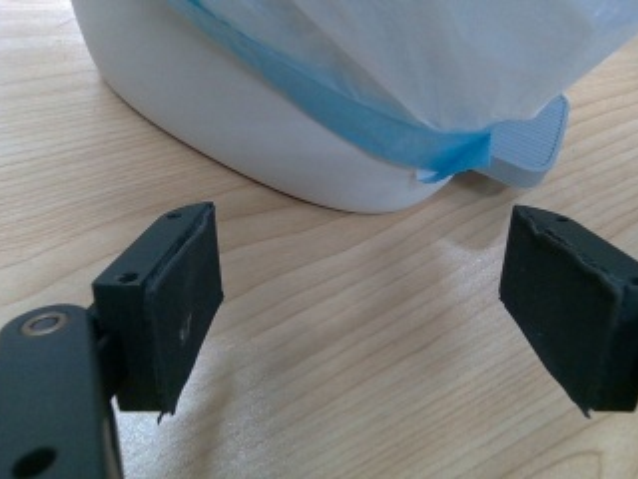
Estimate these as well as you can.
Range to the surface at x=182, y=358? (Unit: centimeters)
8.6 centimeters

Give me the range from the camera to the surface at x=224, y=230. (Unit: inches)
6.3 inches

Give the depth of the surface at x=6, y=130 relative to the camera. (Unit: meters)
0.168 meters

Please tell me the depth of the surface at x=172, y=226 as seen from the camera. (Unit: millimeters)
92 millimeters

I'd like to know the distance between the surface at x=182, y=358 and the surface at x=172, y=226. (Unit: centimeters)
2.7 centimeters

